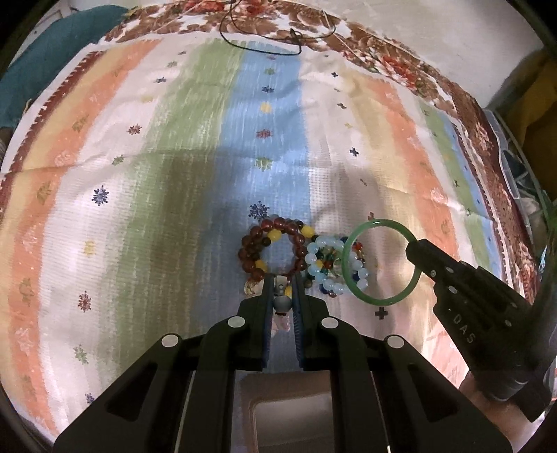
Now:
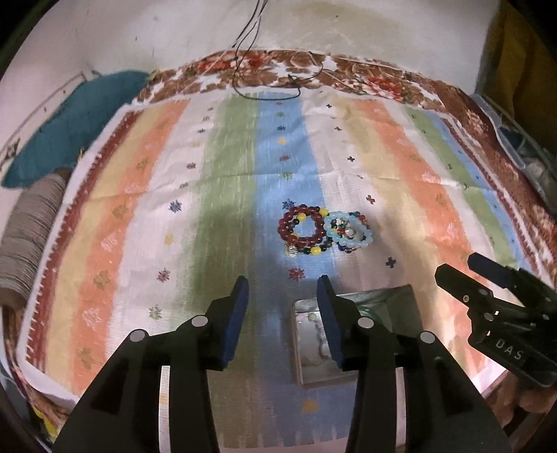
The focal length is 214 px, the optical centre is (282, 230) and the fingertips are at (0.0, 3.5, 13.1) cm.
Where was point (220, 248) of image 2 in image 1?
[153, 274]
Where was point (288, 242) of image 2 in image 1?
[250, 277]
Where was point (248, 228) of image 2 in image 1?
[195, 244]
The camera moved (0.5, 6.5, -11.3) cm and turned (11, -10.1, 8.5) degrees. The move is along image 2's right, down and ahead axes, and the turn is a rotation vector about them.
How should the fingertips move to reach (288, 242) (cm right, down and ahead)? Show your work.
Match in image 1: (250, 277)
Lens distortion: small
Without the rotation = (250, 277) rotated by (-11, 10.1, -8.5) degrees = (298, 324)
Shift in y = 324 - 242 = 82 px
Pixels from centre = 324 - 230 = 94 px
Depth = (focal length * move down - pixels from centre * move ahead) / shift = (214 * 6.5 - 94 * (-11.3)) / 82 = (1391 - (-1062.2)) / 82 = 2453.2 / 82 = 29.9 cm
Right of the camera = (x - centre x) * depth / focal length = (288 - 282) * 29.9 / 214 = 0.8 cm
Down from the camera = (y - centre y) * depth / focal length = (242 - 230) * 29.9 / 214 = 1.7 cm
From the fingertips = (right, down, depth) - fingertips = (0.8, 1.7, 29.9) - (0.0, 3.5, 13.1) = (0.8, -1.8, 16.8) cm
If I closed now, would that point be between the fingertips? no
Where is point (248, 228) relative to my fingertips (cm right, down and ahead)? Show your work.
Match in image 1: (195, 244)
Lens distortion: small
Without the rotation = (195, 244) rotated by (-11, 10.1, -8.5) degrees = (240, 294)
Shift in y = 294 - 228 = 66 px
Pixels from centre = 294 - 230 = 64 px
Depth = (focal length * move down - pixels from centre * move ahead) / shift = (214 * 6.5 - 64 * (-11.3)) / 66 = (1391 - (-723.2)) / 66 = 2114.2 / 66 = 32.0 cm
Right of the camera = (x - centre x) * depth / focal length = (248 - 282) * 32.0 / 214 = -5.1 cm
Down from the camera = (y - centre y) * depth / focal length = (228 - 230) * 32.0 / 214 = -0.3 cm
From the fingertips = (right, down, depth) - fingertips = (-5.1, -0.3, 32.0) - (0.0, 3.5, 13.1) = (-5.1, -3.8, 18.9) cm
If I closed now, would that point be between the fingertips? no
